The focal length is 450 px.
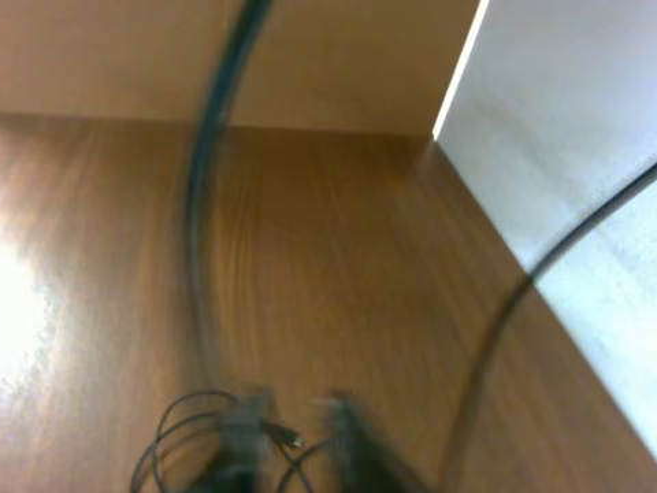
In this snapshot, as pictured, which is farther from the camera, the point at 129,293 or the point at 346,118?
the point at 346,118

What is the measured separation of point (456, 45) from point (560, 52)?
22.6 cm

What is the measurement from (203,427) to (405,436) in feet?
0.627

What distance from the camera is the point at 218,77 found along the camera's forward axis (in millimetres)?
724

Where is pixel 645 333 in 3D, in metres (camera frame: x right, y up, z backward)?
(0.333, -0.092, -0.485)

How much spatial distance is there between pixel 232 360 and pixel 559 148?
0.492 meters

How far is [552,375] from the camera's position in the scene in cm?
51.9

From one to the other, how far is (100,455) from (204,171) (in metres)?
0.426

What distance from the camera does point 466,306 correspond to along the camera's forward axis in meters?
0.574

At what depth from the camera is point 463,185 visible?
790 millimetres

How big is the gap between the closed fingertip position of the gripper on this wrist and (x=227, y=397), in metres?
0.355

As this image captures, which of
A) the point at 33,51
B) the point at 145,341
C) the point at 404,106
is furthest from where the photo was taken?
the point at 404,106

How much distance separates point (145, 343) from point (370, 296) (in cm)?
26.4

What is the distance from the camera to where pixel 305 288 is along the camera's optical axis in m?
0.541

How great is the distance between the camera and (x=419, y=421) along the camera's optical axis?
17.49 inches

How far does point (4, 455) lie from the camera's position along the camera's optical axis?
34.4cm

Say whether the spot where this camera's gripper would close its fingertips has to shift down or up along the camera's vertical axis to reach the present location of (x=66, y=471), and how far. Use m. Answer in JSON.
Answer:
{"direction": "down", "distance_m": 0.148}

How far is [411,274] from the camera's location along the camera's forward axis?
59.7 cm

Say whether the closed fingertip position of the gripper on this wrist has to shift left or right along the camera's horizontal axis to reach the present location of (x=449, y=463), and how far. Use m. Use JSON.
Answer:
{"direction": "right", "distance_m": 0.118}

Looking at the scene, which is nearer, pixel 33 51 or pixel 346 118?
pixel 33 51

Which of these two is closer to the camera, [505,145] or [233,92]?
[505,145]

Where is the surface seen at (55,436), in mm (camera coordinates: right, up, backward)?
(-232, -161, -362)

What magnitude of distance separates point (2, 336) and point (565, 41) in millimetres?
738

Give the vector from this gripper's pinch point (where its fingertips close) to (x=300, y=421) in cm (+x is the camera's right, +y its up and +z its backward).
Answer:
(-2.1, -13.0, -32.3)

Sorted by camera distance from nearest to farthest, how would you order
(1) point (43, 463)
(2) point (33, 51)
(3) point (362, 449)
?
(3) point (362, 449), (1) point (43, 463), (2) point (33, 51)

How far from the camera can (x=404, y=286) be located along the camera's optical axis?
57.7 centimetres

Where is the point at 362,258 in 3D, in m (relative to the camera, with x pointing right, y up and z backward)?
(0.044, -0.016, -0.601)
